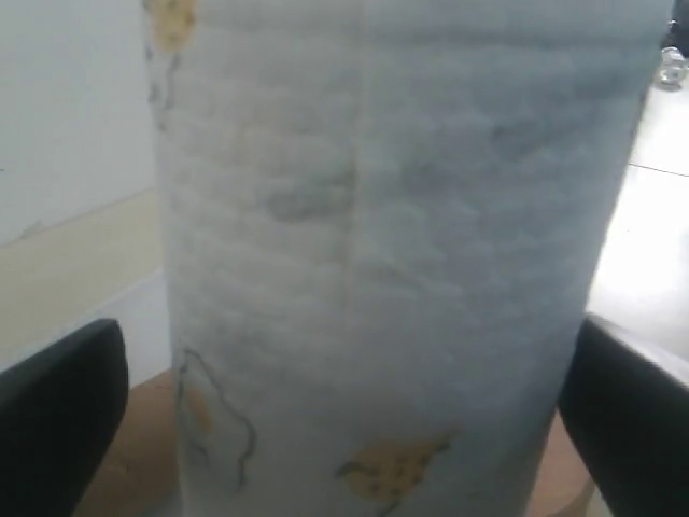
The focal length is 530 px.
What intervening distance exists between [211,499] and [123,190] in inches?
20.26

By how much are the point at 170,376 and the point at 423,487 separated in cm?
19.5

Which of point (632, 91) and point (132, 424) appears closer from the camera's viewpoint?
point (632, 91)

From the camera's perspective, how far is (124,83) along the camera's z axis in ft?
1.699

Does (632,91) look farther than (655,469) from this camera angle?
No

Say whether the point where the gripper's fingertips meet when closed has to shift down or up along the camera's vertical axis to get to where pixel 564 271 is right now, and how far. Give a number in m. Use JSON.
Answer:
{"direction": "up", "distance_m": 0.027}

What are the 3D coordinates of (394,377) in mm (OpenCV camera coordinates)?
(7, 19, 71)

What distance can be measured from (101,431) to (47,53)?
0.442 meters

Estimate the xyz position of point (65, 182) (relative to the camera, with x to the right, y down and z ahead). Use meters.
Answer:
(-0.260, -0.049, 0.501)

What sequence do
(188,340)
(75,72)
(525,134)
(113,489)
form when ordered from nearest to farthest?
(525,134)
(188,340)
(113,489)
(75,72)

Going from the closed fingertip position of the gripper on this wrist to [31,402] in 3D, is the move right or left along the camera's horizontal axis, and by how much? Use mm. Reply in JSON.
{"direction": "left", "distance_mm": 51}

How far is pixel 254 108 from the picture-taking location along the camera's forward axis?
0.061 metres

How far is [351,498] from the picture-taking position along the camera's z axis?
0.080m

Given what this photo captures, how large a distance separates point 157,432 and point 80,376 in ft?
0.474

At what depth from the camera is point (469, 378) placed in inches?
2.92

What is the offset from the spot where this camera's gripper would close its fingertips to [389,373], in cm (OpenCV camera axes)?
(0.5, -1.3, -4.9)

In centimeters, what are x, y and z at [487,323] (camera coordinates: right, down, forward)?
(1.9, 1.2, 7.1)

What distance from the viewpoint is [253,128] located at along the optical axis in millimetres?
62

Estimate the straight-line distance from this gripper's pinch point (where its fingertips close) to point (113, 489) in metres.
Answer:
0.148

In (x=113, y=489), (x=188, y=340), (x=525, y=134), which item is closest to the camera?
(x=525, y=134)

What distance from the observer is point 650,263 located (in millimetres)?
472

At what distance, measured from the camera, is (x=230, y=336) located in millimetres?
75

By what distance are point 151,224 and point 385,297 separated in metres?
0.473

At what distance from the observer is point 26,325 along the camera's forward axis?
36.5 cm

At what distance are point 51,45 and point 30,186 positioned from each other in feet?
0.405

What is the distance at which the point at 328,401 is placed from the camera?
2.88 inches
